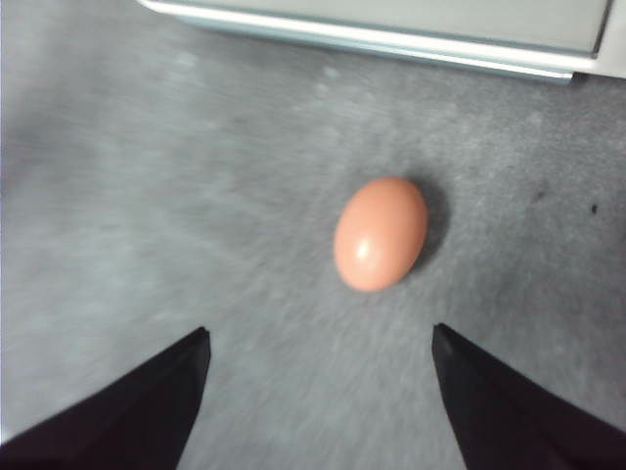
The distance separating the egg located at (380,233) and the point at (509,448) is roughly 5.2 inches.
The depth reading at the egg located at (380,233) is 8.2 inches.
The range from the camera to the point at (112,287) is 12.0 inches.
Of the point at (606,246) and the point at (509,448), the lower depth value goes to the point at (509,448).
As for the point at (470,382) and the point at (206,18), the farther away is the point at (206,18).
